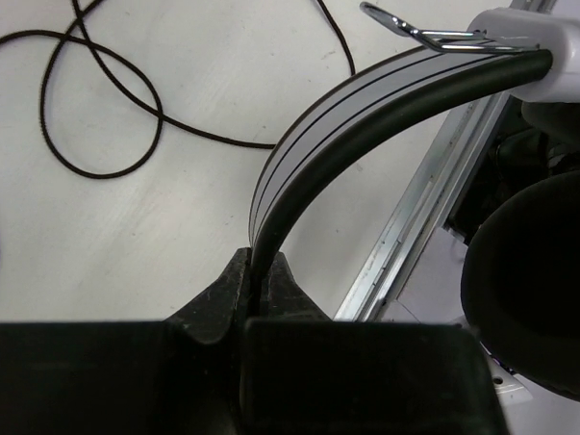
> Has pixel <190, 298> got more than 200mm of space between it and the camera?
Yep
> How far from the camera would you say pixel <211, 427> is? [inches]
2.4in
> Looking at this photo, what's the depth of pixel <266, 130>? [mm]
359mm
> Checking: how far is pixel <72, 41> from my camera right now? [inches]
12.6in
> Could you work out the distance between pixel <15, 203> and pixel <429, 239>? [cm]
38.2cm
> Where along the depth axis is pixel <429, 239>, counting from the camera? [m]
0.393m
